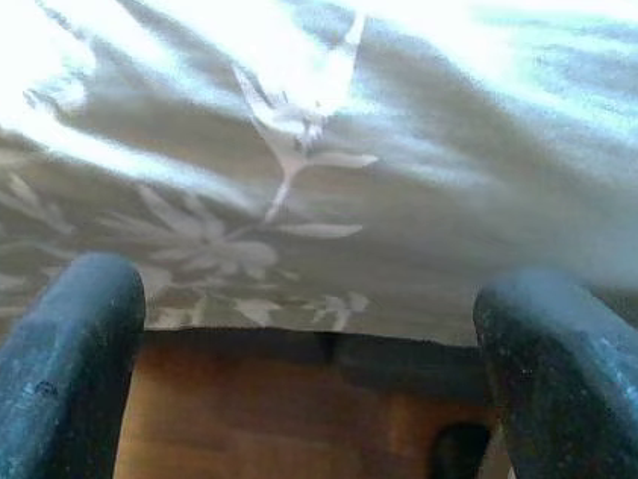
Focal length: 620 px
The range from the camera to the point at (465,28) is 20 cm.
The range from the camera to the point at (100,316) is 8 cm.
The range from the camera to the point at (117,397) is 8 cm.
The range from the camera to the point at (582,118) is 20 cm.
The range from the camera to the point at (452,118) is 21 cm.
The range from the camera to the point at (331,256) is 25 cm.
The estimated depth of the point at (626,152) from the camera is 20 cm.
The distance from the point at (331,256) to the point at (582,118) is 10 cm.
